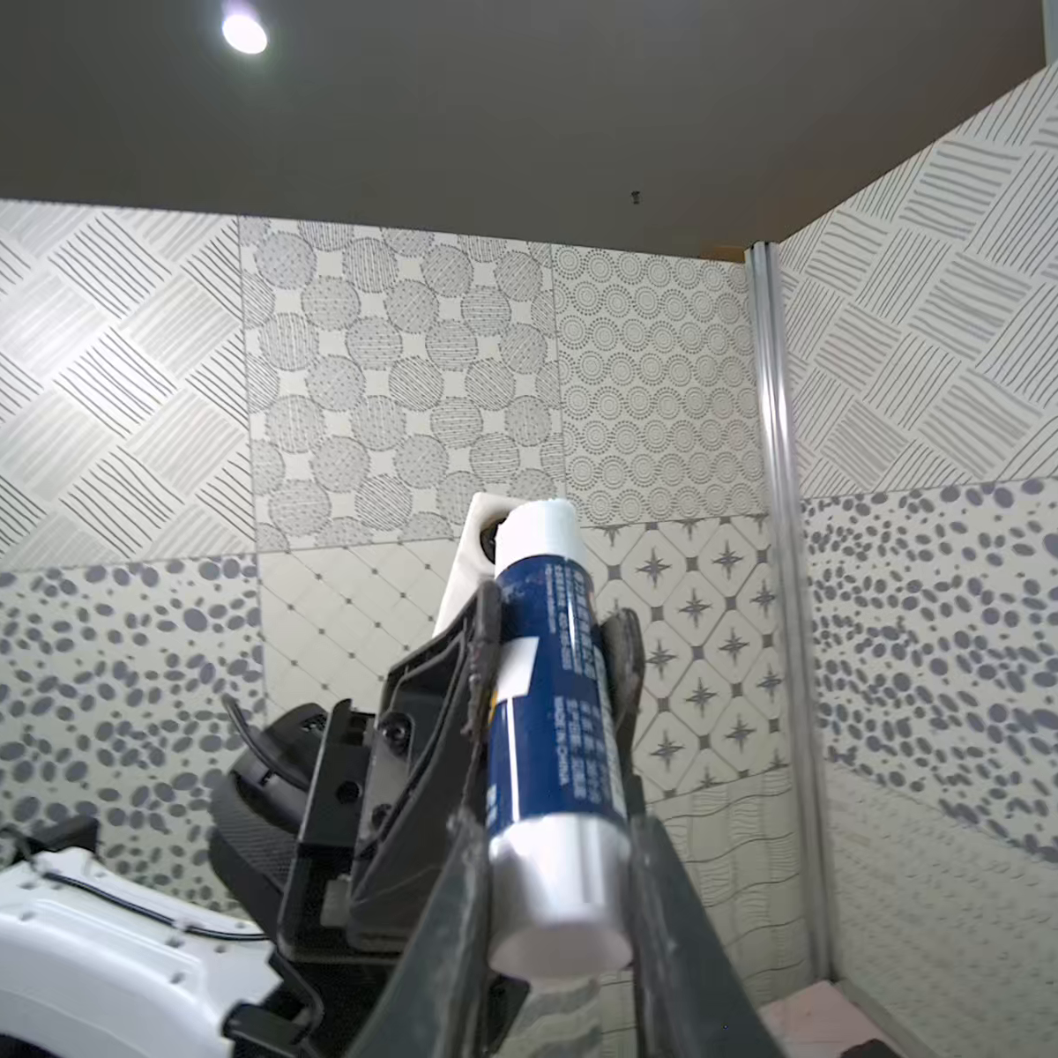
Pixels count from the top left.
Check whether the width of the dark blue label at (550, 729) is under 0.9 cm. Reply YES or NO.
NO.
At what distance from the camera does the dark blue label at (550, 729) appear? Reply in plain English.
Along the camera's viewing axis, the dark blue label at (550, 729) is 105 mm out.
